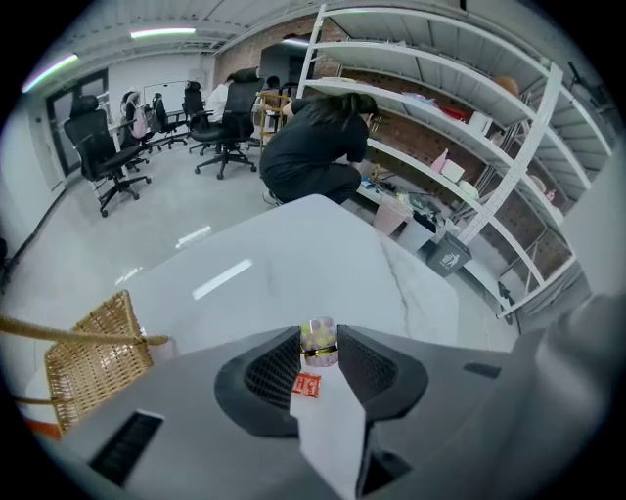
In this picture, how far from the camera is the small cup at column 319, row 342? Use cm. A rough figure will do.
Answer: About 10cm.
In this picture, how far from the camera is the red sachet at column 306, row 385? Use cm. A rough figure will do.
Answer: About 13cm.
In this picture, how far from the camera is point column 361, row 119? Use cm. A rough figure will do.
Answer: About 57cm.
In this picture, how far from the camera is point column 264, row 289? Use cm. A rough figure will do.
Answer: About 21cm.
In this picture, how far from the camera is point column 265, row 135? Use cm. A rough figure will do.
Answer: About 106cm.
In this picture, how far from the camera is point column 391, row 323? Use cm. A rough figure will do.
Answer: About 22cm.
